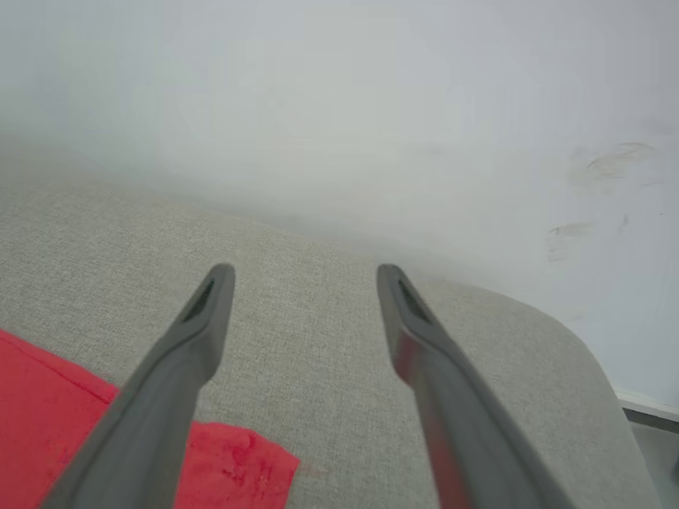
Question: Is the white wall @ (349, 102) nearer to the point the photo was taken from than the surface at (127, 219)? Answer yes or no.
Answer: No.

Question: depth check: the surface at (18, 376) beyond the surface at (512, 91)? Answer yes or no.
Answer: No.

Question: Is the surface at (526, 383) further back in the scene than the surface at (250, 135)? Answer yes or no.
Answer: No.

